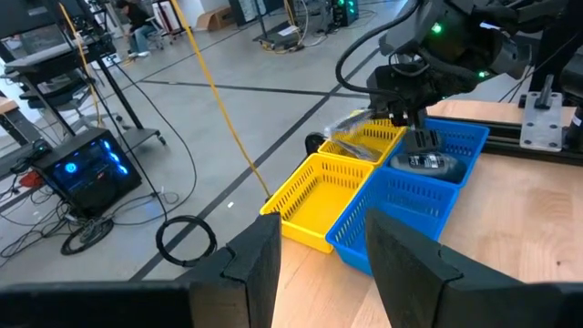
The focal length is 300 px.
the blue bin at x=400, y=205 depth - 43.6 centimeters
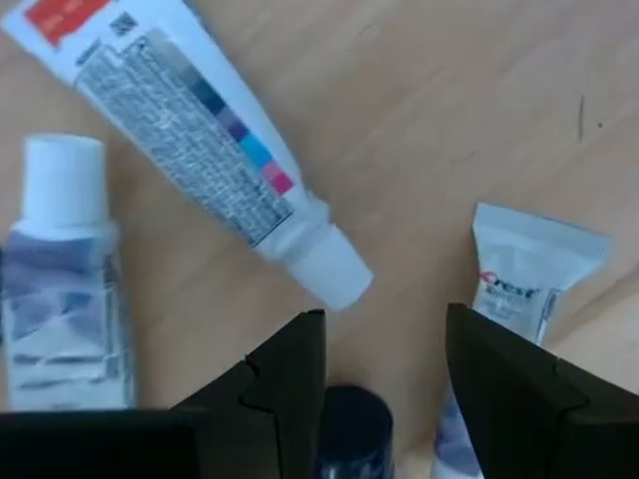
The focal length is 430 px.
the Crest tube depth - 12.8 centimeters
